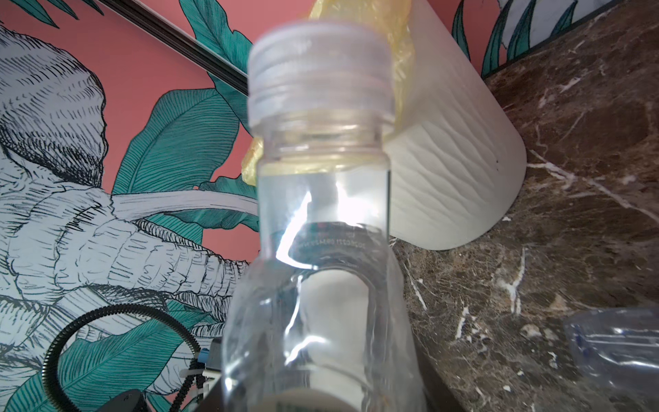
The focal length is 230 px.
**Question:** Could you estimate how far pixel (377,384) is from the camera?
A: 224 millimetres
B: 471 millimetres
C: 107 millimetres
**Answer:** C

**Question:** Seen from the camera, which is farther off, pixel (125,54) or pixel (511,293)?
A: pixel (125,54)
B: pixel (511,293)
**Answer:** A

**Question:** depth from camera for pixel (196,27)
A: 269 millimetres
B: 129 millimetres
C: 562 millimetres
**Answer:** C

